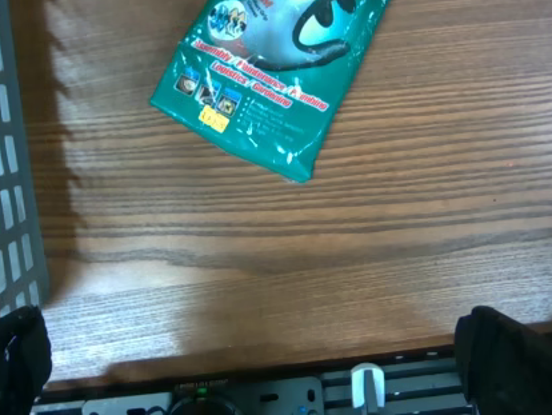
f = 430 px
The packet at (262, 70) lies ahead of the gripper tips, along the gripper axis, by twenty-seven centimetres.
